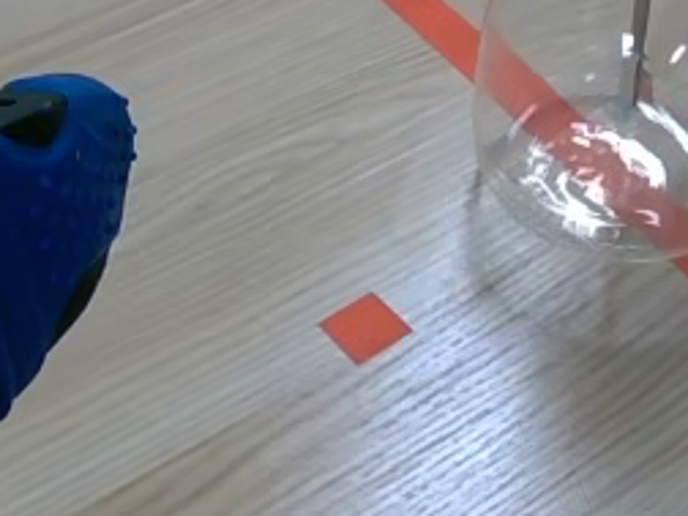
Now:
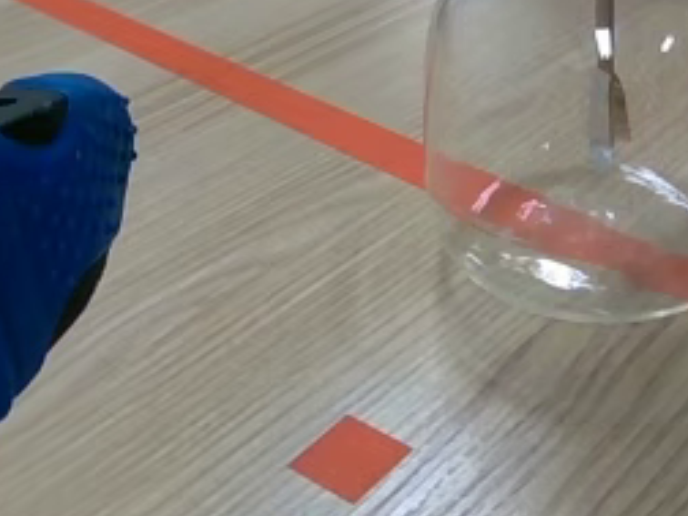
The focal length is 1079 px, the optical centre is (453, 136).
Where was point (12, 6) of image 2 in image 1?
out of view
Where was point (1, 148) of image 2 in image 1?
on the gripper
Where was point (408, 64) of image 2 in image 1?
out of view
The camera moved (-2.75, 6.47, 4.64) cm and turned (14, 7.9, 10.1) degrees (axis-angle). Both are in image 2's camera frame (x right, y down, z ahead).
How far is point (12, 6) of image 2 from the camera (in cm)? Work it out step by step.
In image 1: out of view, so can't triangulate
Depth by eye ~ 47.6 cm
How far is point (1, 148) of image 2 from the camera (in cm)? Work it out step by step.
In image 1: it moves with the camera, so can't triangulate
Depth by eye ~ 9.1 cm
